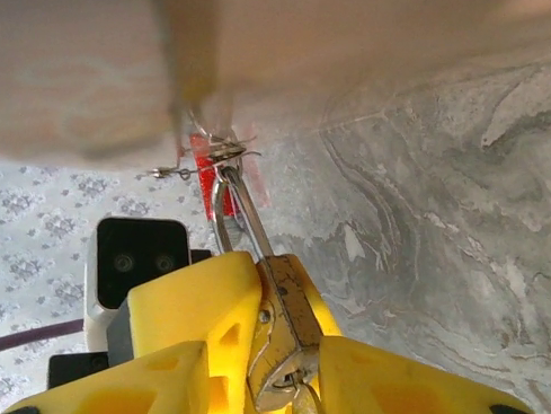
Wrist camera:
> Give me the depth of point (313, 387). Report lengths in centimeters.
Approximately 11.3 cm.
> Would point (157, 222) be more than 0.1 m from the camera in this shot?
yes
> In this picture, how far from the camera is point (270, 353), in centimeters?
10.4 cm or so.
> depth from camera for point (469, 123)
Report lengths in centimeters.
Point (469, 123) sits about 11.0 cm away.
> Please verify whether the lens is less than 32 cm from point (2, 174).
no
